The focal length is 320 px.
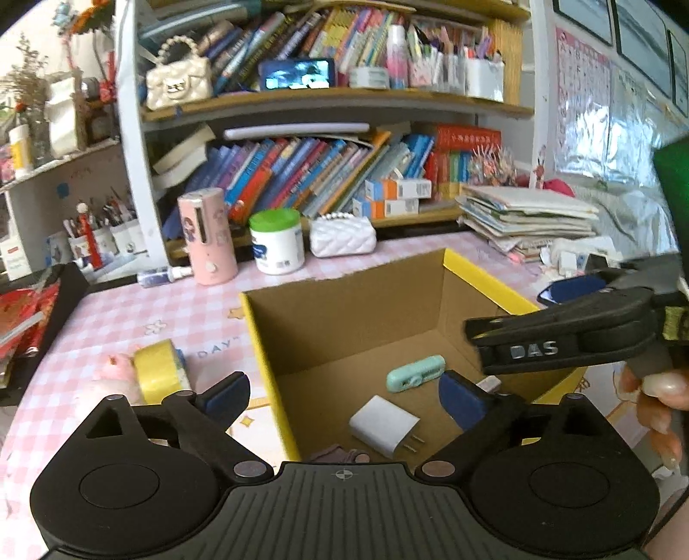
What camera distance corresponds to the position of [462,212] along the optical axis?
2.392 ft

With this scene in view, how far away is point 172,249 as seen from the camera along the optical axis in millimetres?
589

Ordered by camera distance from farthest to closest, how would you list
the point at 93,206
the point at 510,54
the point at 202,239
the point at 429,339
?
1. the point at 93,206
2. the point at 510,54
3. the point at 202,239
4. the point at 429,339

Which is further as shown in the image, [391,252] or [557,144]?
[557,144]

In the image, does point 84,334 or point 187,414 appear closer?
point 187,414

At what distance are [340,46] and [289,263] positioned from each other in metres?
0.478

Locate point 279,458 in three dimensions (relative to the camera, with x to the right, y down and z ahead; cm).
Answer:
(-6.1, 14.7, 26.5)

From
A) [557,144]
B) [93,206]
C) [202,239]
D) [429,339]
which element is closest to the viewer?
[429,339]

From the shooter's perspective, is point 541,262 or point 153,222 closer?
point 153,222

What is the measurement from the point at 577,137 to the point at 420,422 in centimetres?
146.5

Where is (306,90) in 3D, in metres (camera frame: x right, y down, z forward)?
(-0.075, -0.391, 0.515)

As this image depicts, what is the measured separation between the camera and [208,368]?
0.368m

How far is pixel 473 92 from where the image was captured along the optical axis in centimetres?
57.0

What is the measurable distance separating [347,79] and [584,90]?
1.212m

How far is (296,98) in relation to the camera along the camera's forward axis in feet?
1.783

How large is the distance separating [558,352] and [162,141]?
75.2cm

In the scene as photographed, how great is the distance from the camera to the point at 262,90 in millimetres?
522

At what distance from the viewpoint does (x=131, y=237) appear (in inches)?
26.33

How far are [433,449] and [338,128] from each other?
24.12 inches

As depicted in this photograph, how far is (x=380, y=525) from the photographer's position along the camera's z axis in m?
0.045

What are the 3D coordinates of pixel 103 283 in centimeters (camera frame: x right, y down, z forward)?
(-55.3, -3.4, 58.3)

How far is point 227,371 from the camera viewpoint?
1.192 ft

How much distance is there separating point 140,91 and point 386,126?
0.573 metres
